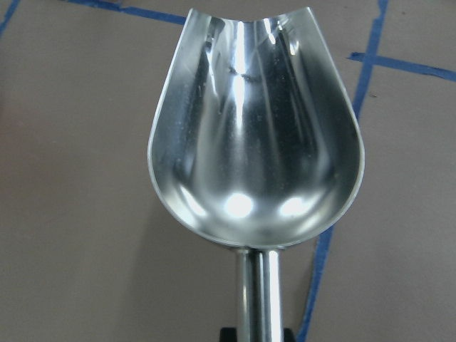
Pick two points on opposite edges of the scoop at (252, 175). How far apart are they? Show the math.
True size ≈ 9.0 cm
Opposite edges: (151, 176), (361, 174)
Apparent size = √((361 - 151)² + (176 - 174)²) = 210 px
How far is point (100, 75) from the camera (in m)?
0.356
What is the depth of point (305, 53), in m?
0.170
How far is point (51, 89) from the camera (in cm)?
35.9
